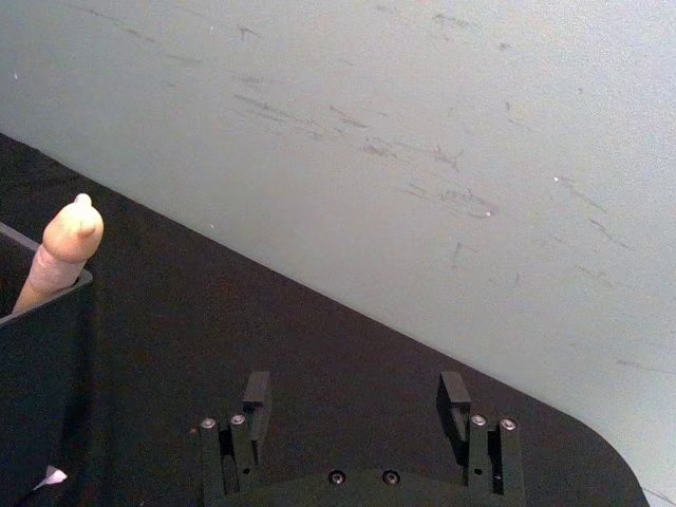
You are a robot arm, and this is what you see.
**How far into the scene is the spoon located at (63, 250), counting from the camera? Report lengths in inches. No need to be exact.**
I'd estimate 6 inches.

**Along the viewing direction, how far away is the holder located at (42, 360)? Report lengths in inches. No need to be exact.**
I'd say 6 inches.

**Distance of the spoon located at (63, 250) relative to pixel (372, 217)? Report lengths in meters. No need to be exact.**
About 0.31 meters.

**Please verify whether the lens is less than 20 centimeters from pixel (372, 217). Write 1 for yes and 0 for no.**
0

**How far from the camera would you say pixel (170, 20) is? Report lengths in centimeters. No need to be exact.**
Approximately 41 centimeters.

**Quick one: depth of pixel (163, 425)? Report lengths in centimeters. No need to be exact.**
The camera is 28 centimeters from pixel (163, 425).

